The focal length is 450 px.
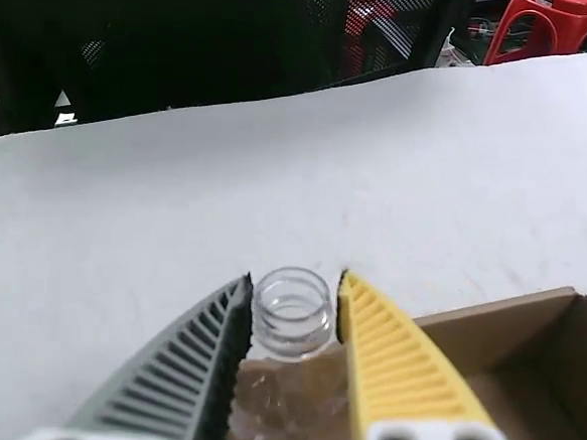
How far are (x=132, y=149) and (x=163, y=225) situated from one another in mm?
97

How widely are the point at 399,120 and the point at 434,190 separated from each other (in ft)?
0.316

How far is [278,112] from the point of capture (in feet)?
1.333

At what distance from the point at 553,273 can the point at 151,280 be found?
235 mm

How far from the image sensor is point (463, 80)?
17.77 inches

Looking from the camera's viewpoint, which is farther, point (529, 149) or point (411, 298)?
point (529, 149)

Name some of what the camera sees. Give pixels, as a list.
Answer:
- red stool (558, 6)
- black mesh panel (387, 11)
- bottle (290, 318)

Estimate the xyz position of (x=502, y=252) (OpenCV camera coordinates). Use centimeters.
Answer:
(12.8, 2.0, 28.1)

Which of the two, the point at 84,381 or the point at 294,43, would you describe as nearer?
the point at 84,381

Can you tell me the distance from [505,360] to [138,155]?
0.286m

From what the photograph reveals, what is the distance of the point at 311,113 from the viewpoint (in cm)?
40.5

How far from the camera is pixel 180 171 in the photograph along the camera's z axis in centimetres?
33.9

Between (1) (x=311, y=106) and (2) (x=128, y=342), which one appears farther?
(1) (x=311, y=106)

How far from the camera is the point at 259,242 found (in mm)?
286

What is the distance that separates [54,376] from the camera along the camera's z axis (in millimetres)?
219

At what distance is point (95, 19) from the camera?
0.397m

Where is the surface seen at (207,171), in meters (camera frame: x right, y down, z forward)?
(-0.065, -0.036, 0.340)

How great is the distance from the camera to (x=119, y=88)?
464mm
